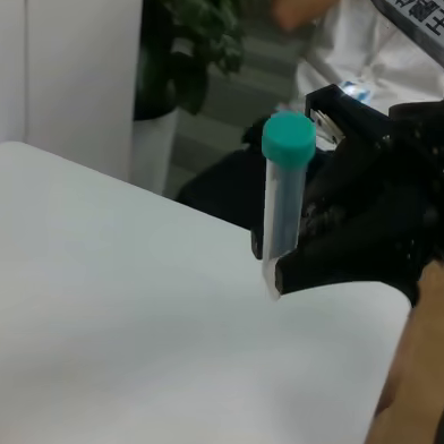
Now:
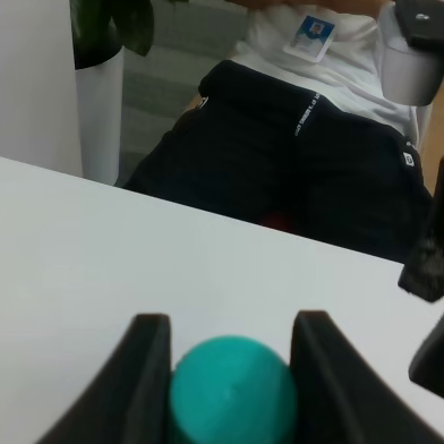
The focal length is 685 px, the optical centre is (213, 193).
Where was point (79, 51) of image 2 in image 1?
[140, 102]
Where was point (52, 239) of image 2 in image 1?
[100, 220]
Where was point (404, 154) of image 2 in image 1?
hidden
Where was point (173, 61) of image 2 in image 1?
[221, 134]
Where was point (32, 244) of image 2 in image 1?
[84, 221]
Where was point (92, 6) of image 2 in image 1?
[156, 67]
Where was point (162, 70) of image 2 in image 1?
[210, 141]
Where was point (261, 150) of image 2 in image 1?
hidden
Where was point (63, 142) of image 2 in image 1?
[117, 170]
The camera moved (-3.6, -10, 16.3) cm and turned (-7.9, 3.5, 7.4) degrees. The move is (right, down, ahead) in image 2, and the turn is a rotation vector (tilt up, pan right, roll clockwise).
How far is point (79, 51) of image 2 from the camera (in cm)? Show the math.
In image 1: (140, 102)
Lens distortion: small
Corrected for the turn = (140, 102) rotated by (7.9, -3.5, -7.4) degrees = (77, 16)
Disparity in y = 16 - 51 = -35 px
Pixels from centre = 16 - 193 = -177 px
Depth = (focal length · move down - pixels from centre · move ahead) / disparity = (685 · (-10) - (-177) · 16.3) / (-35) = (-6850 - (-2885.1)) / (-35) = -3964.9 / (-35) = 113.3 cm
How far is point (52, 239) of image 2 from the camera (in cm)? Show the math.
In image 1: (100, 220)
Lens distortion: small
Corrected for the turn = (100, 220) rotated by (7.9, -3.5, -7.4) degrees = (55, 143)
Disparity in y = 143 - 239 = -96 px
Pixels from centre = 143 - 193 = -50 px
Depth = (focal length · move down - pixels from centre · move ahead) / disparity = (685 · (-10) - (-50) · 16.3) / (-96) = (-6850 - (-815)) / (-96) = -6035 / (-96) = 62.9 cm
